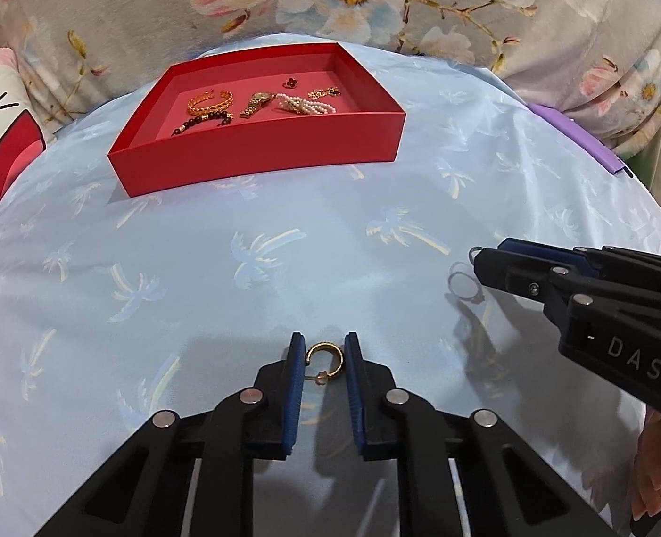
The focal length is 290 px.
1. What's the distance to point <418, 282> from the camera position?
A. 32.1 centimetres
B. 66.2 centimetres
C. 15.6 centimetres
C
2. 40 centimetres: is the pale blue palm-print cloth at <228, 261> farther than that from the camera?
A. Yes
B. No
B
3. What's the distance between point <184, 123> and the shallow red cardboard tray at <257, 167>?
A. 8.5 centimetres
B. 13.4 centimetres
B
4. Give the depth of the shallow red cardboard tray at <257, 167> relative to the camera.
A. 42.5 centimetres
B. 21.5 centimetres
B
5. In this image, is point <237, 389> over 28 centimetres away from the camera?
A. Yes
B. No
B
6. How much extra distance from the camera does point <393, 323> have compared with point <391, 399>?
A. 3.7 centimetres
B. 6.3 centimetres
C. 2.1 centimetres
B
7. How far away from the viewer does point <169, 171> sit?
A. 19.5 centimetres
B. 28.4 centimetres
A
